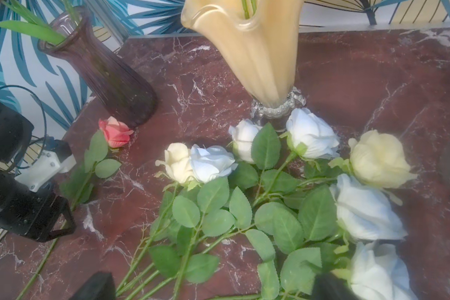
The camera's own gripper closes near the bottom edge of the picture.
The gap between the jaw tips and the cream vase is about 230 millimetres.
